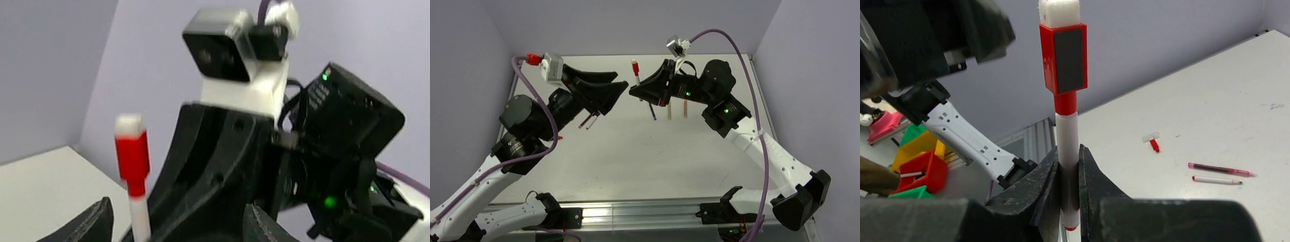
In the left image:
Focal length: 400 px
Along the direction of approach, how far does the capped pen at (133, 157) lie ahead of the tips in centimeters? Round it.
4 cm
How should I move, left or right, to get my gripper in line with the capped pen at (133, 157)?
Left
